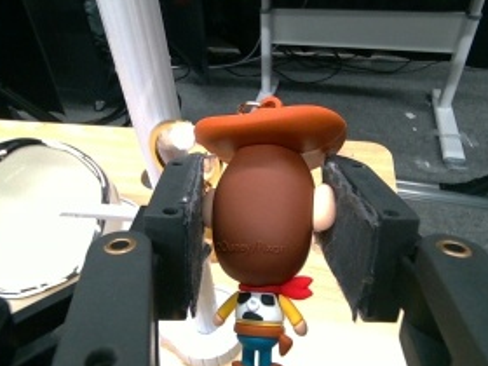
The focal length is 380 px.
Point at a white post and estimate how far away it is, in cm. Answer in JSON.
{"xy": [133, 60], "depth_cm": 12.7}
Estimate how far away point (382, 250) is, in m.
0.07
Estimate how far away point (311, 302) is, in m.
0.30
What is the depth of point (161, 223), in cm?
7.3
